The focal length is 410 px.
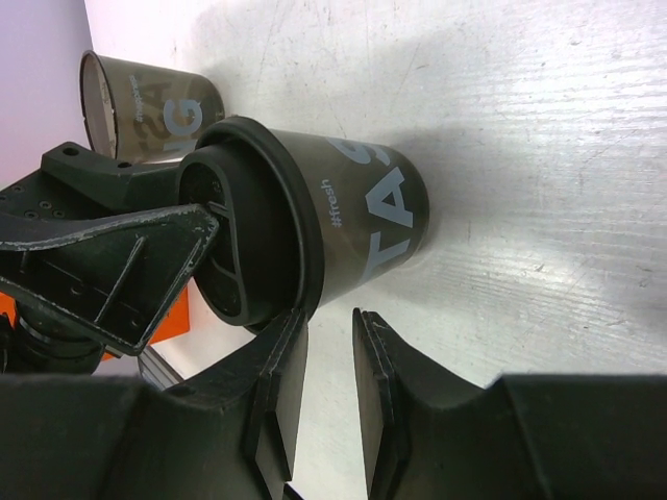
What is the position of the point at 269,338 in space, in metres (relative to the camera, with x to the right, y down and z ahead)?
(-0.016, 0.023, 0.107)

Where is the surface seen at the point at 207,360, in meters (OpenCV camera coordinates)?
(-0.148, 0.134, 0.490)

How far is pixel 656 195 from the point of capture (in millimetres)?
138

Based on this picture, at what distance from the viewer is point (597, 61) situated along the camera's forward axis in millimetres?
144

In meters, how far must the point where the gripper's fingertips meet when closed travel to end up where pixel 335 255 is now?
0.017

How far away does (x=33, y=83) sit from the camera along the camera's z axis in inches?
23.04

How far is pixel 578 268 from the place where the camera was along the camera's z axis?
0.161 metres

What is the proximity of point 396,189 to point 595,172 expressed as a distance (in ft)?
0.250

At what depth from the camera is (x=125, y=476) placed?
1.19 inches

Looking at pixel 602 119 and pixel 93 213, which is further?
pixel 93 213

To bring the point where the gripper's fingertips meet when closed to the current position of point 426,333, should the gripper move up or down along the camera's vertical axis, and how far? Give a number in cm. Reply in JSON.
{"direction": "down", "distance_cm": 2.8}

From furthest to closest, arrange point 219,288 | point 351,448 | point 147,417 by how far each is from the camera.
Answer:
point 351,448, point 219,288, point 147,417

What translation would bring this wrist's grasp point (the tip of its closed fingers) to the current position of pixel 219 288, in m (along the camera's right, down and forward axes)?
(-0.044, -0.002, 0.023)

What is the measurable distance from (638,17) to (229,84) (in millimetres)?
273

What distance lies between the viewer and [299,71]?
0.863 feet

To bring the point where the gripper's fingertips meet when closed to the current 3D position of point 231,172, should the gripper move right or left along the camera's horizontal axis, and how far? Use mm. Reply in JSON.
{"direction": "left", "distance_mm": 31}

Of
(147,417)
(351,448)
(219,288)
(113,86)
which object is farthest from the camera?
(351,448)

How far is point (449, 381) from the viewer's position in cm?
7.9

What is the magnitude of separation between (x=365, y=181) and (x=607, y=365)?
0.393 ft

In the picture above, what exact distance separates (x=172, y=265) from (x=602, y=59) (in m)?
0.181

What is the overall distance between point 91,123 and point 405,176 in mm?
279

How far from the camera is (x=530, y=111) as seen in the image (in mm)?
163

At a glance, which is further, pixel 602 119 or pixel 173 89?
pixel 173 89

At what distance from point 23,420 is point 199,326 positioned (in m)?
0.479

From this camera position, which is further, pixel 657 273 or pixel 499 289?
pixel 499 289

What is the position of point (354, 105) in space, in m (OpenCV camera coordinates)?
(0.013, -0.081, 0.233)

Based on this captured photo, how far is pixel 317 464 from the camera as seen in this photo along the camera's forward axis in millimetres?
344
